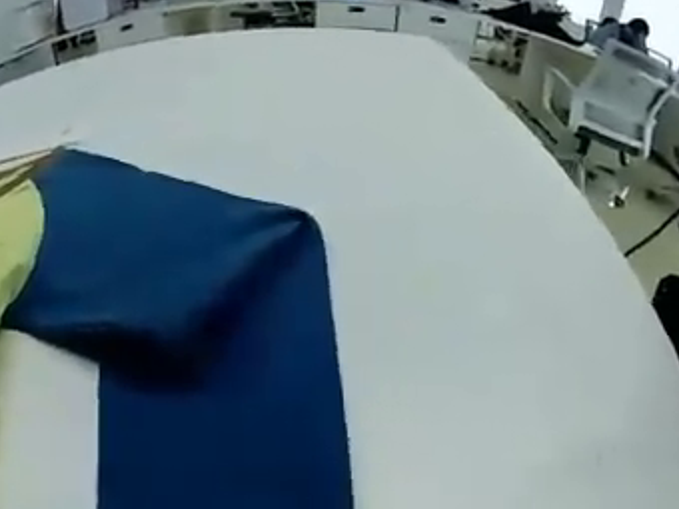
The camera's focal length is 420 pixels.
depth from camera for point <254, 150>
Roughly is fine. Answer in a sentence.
Along the camera's viewing axis, point <254, 150> is 327 mm out.
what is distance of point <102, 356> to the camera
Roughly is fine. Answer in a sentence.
Seen from the camera, point <102, 356> lies at a depth of 161 mm.
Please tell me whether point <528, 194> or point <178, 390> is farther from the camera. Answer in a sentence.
Between point <528, 194> and point <178, 390>, the one lying at greater depth is point <528, 194>.
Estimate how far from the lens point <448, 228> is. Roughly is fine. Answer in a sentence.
Point <448, 228> appears at a camera distance of 255 mm.
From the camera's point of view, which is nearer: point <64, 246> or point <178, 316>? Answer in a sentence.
In this photo, of point <64, 246> and point <178, 316>, the one closer to the camera is point <178, 316>.
